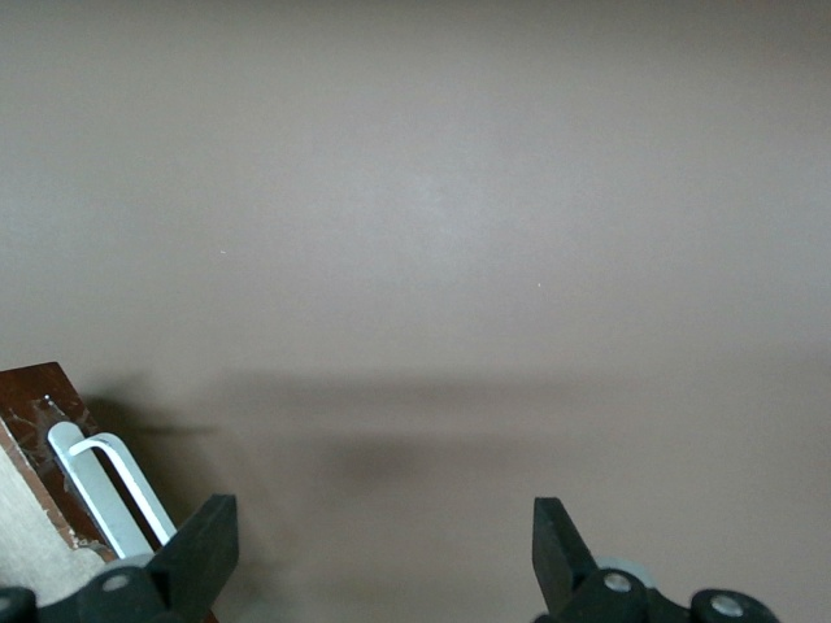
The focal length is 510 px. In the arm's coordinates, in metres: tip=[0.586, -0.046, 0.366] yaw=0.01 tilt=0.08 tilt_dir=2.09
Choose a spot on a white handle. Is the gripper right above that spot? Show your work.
White handle: at (111, 493)
Spot straight below the gripper: (418, 334)
Error right in the image ≈ -0.237 m
Error up in the image ≈ -0.105 m
Image right, in the arm's axes = (cos(yaw), sin(yaw)) = (cos(0.01), sin(0.01)) = (1.000, 0.010)
Image up, in the arm's axes = (-sin(yaw), cos(yaw)) = (-0.010, 1.000)
Move = error right × image right + error up × image up = -0.237 × (1.000, 0.010) + (-0.105) × (-0.010, 1.000) = (-0.236, -0.107) m
Goal = tip + move = (0.586, -0.046) + (-0.236, -0.107) = (0.350, -0.153) m
Length of the move = √((-0.236)² + (-0.107)²) = 0.259 m
Lined up (within 0.02 m)? 0.259 ≥ 0.02, so no
